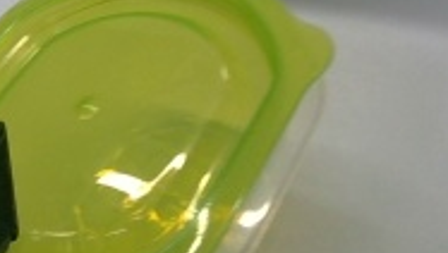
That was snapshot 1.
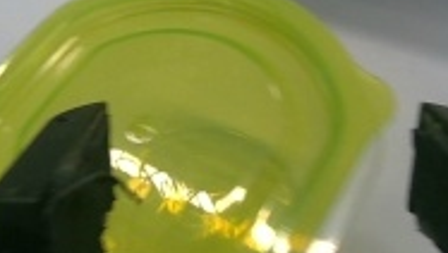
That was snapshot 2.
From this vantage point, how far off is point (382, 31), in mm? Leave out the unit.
209
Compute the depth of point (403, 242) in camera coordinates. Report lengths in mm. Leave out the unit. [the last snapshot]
165
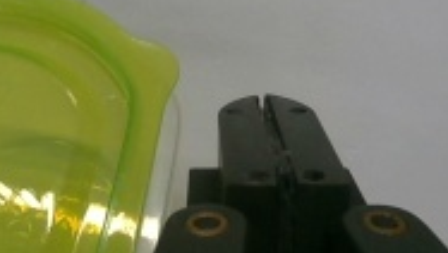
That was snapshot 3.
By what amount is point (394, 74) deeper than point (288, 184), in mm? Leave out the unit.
113
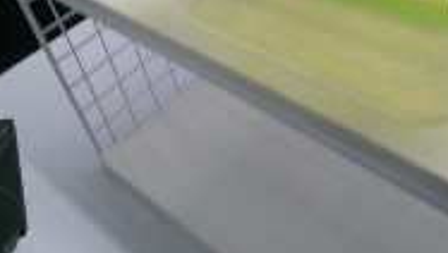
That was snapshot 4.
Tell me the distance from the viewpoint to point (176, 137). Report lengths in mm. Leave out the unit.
431
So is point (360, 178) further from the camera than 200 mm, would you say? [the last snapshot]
yes
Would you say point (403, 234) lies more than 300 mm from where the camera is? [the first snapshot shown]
no
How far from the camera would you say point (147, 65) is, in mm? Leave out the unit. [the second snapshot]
175
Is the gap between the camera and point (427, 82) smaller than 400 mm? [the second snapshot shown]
yes
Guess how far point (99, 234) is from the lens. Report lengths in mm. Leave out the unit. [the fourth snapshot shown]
397
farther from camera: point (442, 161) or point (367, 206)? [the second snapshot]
point (367, 206)
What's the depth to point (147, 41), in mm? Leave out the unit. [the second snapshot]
177
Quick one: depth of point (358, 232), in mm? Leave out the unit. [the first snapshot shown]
153
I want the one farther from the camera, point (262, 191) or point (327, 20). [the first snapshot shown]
point (327, 20)
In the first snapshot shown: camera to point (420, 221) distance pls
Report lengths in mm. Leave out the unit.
150
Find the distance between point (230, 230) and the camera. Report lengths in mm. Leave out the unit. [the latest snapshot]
362
